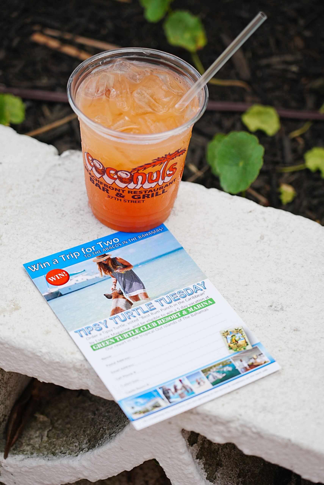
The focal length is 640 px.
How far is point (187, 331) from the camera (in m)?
0.424
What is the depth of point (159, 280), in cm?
45.1
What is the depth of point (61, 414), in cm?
50.1
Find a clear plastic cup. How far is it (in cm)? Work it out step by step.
Position in the image: (133, 157)
Opposite edges: (130, 231), (136, 48)
Size in the image = sqrt((136 - 130)**2 + (231 - 48)**2) = 183 px
Actual size ~ 12.5 cm
Depth = focal length * actual size / size in the image = 640 * 12.5 / 183 = 43.7 cm
